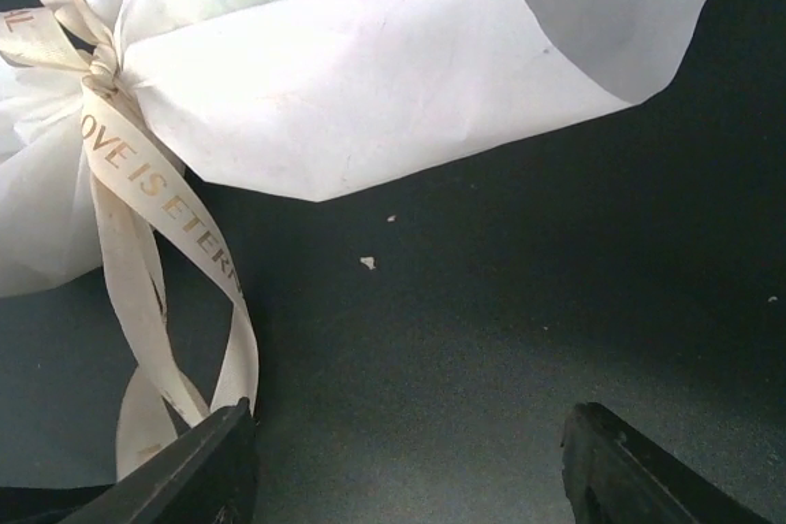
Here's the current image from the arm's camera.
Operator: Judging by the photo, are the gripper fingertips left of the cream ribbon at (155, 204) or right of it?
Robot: Right
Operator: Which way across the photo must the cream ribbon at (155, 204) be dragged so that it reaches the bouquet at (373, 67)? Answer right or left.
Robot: Right
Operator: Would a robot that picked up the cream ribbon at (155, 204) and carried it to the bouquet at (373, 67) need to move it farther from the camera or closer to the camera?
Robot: Closer
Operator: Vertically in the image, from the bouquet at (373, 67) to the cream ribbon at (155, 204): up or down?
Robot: Down
